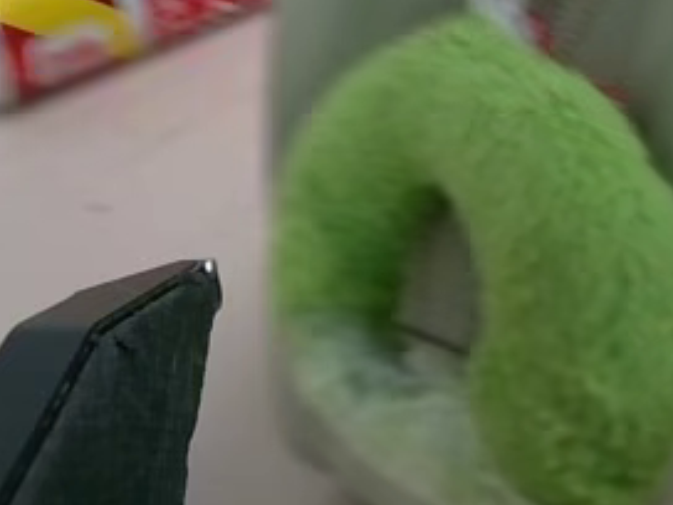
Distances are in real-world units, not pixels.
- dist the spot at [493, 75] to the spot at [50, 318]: 6 cm
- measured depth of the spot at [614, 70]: 13 cm
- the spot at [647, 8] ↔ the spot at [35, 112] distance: 28 cm
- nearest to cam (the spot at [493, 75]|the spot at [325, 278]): the spot at [493, 75]
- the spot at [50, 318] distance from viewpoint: 9 cm
